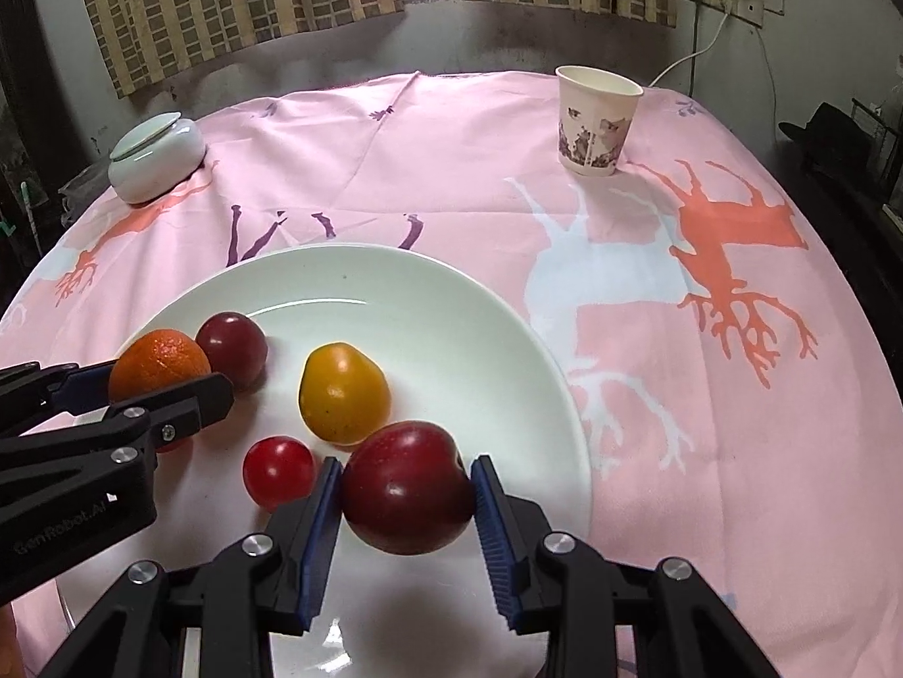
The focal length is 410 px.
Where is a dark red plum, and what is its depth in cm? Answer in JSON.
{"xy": [406, 492], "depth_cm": 10.4}
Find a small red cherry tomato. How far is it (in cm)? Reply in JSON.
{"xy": [279, 470], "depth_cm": 14.6}
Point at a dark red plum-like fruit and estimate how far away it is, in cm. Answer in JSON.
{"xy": [233, 347], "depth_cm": 18.1}
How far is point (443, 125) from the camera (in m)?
0.366
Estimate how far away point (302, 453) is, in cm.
15.1
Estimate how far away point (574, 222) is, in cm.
25.1
